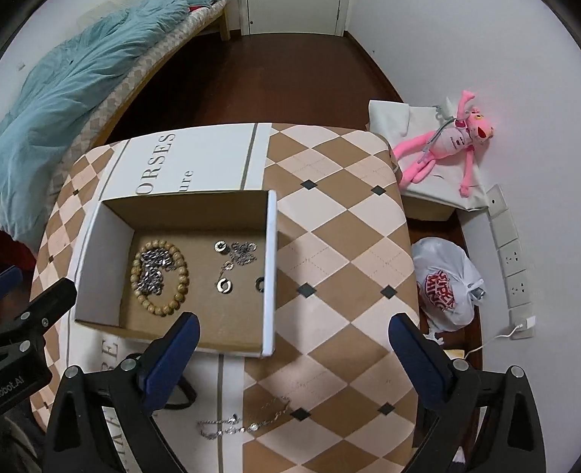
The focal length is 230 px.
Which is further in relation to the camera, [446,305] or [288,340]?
[446,305]

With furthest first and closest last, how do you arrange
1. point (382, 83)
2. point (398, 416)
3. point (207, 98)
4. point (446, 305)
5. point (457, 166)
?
point (382, 83) → point (207, 98) → point (457, 166) → point (446, 305) → point (398, 416)

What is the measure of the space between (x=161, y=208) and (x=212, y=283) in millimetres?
88

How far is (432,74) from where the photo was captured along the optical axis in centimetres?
65.0

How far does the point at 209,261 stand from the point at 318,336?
0.422 ft

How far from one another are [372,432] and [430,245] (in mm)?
599

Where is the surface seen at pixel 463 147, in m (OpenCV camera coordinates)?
(0.522, -0.279, 0.525)

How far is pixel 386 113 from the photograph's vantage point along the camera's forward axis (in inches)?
27.61

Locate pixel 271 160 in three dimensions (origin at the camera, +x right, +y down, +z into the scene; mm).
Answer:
(-24, -95, 280)

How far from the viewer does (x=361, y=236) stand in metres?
0.240

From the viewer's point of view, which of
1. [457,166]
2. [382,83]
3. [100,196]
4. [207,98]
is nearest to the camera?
[100,196]

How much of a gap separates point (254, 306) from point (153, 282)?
11.1cm

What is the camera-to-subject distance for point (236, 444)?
0.495ft

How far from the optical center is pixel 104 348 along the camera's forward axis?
0.586ft

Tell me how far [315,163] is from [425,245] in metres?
0.527

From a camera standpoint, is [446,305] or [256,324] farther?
[446,305]

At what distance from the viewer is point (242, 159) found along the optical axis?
281 millimetres

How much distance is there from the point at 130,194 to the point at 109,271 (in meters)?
0.124

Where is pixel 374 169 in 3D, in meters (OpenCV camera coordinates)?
(0.108, -0.086, 0.278)

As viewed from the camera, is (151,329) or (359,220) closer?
(151,329)

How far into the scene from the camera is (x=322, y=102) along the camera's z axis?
1037 millimetres

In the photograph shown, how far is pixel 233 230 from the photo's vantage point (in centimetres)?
23.6

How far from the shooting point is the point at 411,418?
6.25 inches
